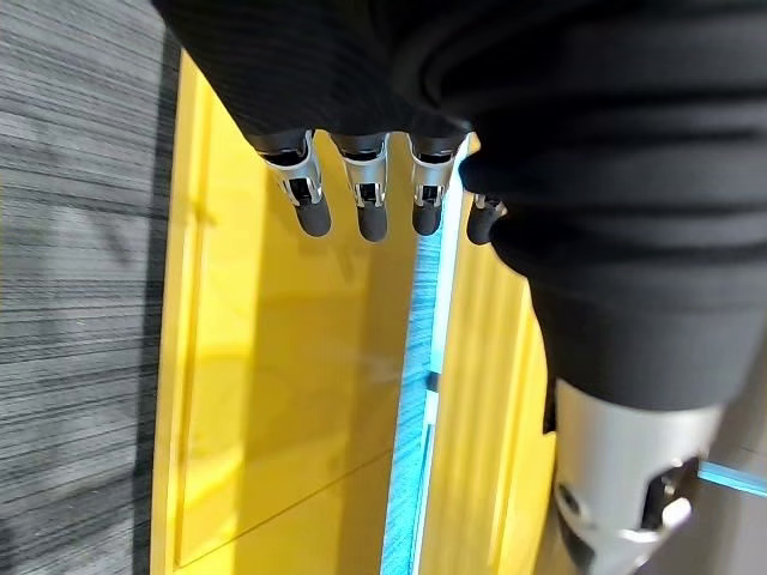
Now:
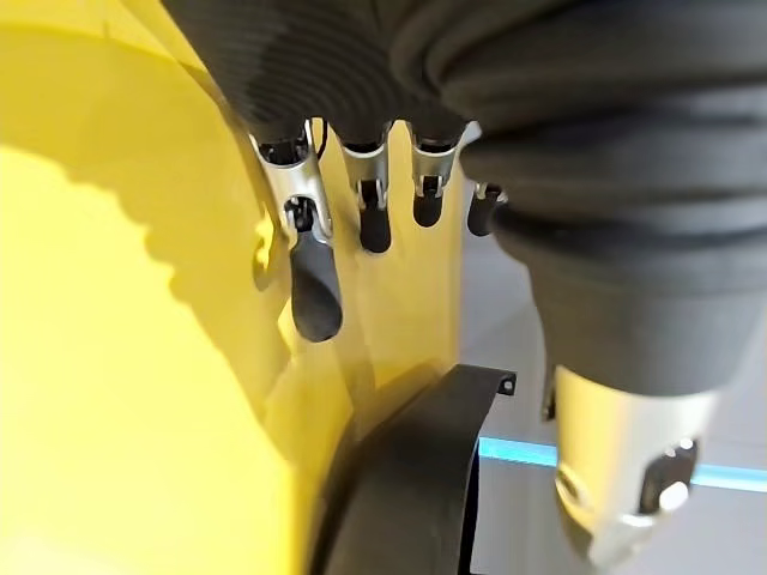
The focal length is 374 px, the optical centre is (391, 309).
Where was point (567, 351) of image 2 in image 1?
on the gripper
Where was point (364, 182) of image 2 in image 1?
on the gripper
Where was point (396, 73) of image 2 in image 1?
on the gripper
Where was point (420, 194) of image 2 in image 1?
on the gripper
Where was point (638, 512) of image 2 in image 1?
on the gripper
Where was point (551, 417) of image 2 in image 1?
on the gripper
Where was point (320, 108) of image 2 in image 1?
on the gripper
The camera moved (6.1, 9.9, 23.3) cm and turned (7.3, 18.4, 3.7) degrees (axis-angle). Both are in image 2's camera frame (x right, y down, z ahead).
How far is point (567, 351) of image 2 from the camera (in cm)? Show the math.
In image 1: it moves with the camera, so can't triangulate
Estimated depth ≈ 6.3 cm
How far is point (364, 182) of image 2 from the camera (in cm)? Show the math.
In image 1: it moves with the camera, so can't triangulate
Estimated depth ≈ 14.0 cm
